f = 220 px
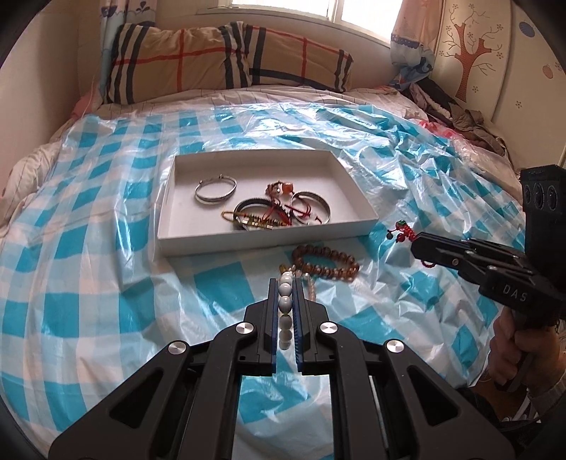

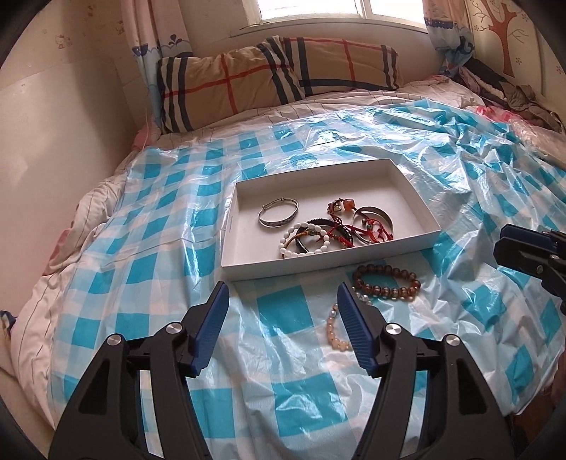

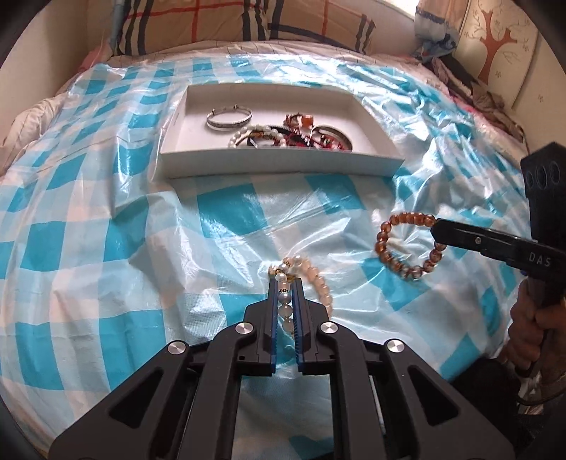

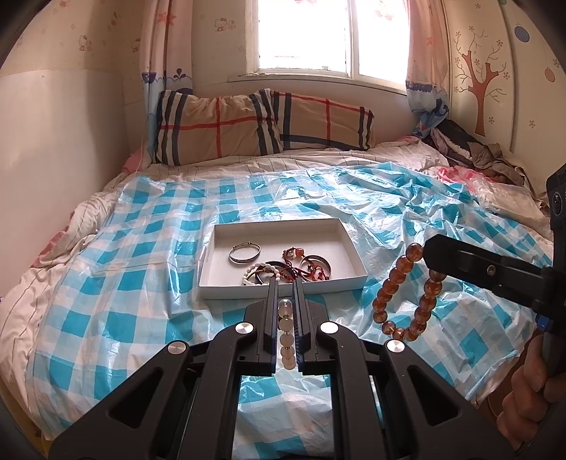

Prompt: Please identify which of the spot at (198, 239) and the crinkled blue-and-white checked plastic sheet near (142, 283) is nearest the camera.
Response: The crinkled blue-and-white checked plastic sheet near (142, 283).

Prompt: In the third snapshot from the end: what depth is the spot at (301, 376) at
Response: The camera is 167 millimeters from the spot at (301, 376).

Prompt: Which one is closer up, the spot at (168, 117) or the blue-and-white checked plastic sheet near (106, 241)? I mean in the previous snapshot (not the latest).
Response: The blue-and-white checked plastic sheet near (106, 241), by the look of it.

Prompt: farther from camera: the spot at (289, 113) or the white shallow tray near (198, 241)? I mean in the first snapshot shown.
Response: It would be the spot at (289, 113).

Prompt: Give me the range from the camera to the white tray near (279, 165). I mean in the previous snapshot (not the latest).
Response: It's roughly 222 millimeters from the lens.

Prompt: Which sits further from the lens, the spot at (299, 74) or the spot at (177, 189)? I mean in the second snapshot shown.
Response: My answer is the spot at (299, 74).

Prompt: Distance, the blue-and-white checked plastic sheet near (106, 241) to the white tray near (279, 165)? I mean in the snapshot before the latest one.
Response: roughly 192 millimeters

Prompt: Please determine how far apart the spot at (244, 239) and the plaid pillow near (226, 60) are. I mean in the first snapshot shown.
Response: That's roughly 857 millimeters.

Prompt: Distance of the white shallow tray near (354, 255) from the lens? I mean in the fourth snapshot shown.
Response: Close to 416 millimeters.

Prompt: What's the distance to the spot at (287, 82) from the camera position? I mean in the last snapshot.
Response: 1017 millimeters or so.

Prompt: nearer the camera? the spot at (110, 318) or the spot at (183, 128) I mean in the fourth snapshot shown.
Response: Should be the spot at (110, 318).

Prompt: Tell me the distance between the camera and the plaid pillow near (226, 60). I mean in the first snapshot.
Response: Roughly 682 millimeters.

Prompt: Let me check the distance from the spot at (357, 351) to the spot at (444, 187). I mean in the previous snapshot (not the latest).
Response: Straight line: 299 millimeters.

